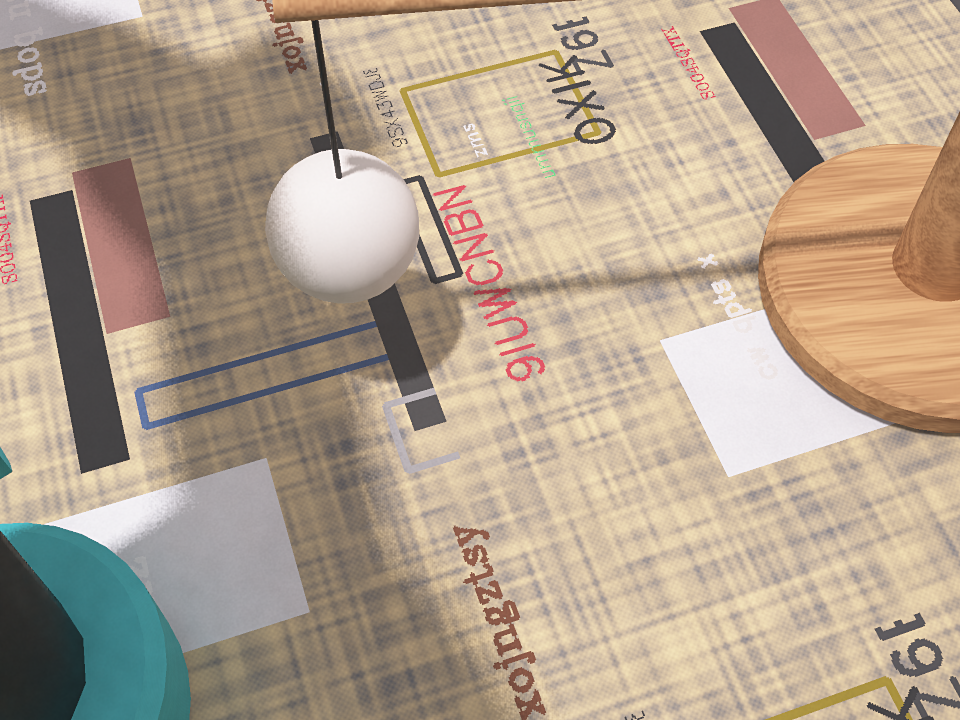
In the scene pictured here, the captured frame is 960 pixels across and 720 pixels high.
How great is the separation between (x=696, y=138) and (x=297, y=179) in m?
0.16

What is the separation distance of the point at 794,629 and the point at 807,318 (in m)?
0.09

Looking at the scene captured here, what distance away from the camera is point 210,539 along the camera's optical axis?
0.33 metres

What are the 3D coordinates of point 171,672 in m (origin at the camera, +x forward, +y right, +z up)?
(0.284, -0.072, -0.073)

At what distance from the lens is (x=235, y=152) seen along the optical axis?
0.40 m

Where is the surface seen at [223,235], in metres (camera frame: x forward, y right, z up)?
(0.384, -0.081, 0.040)

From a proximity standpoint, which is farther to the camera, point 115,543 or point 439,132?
point 439,132

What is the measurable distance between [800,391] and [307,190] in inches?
6.12

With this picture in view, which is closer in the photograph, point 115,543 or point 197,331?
point 115,543

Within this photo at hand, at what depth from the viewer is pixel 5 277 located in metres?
0.38

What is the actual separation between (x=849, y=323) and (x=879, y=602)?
0.08 metres

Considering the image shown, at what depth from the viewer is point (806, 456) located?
342 millimetres

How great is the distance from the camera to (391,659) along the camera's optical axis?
0.31m

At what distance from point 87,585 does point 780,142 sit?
0.26m

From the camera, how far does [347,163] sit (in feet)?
0.99

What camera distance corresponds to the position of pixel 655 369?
0.36 m

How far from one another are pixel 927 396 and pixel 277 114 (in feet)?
0.75

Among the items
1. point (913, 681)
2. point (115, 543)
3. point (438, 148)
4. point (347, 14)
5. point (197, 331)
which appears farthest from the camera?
point (438, 148)

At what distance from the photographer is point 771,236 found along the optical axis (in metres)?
0.37

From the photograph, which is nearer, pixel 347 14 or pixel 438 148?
pixel 347 14

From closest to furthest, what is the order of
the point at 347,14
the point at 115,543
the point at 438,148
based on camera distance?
the point at 347,14
the point at 115,543
the point at 438,148

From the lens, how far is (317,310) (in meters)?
0.37

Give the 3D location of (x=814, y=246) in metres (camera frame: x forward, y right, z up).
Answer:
(0.364, 0.100, 0.034)
